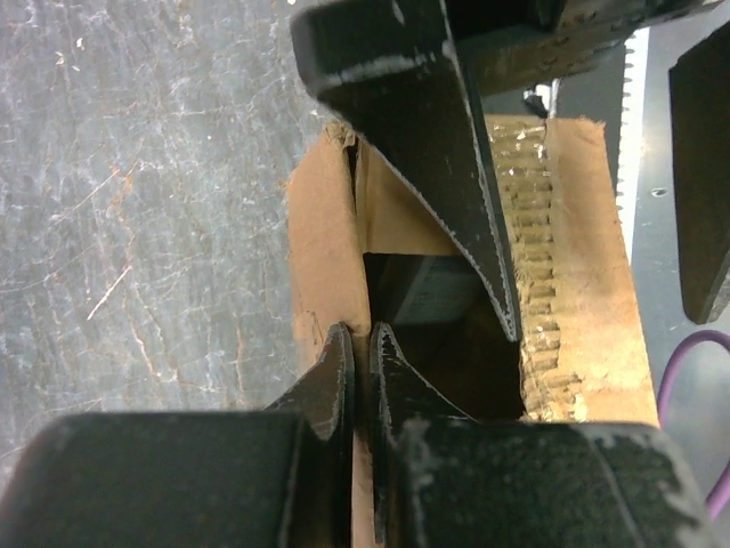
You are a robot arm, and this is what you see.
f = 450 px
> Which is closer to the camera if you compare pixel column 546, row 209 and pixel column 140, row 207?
pixel column 546, row 209
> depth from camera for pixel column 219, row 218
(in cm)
roughly 39.6 centimeters
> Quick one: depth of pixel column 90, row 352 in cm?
roughly 41.9 centimeters
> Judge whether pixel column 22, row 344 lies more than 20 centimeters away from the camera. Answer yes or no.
yes
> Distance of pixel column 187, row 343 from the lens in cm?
roughly 40.5 centimeters
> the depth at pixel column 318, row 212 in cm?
roughly 15.7 centimeters
